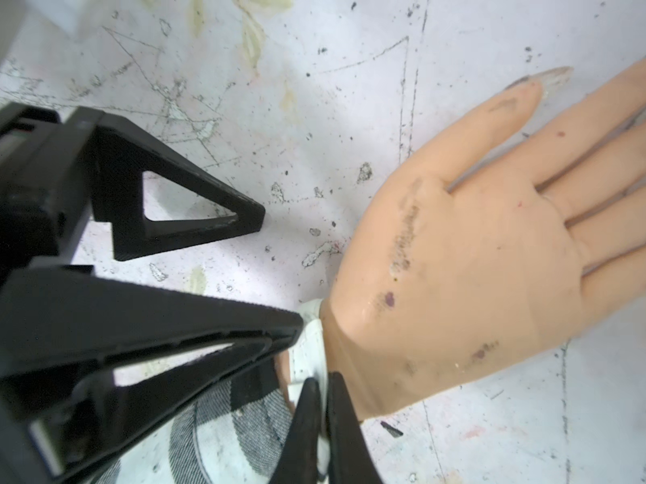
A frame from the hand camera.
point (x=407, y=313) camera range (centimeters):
11
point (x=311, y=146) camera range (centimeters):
15
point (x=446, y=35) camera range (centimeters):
13
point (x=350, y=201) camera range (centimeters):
15
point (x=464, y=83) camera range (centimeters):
13
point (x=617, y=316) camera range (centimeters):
13
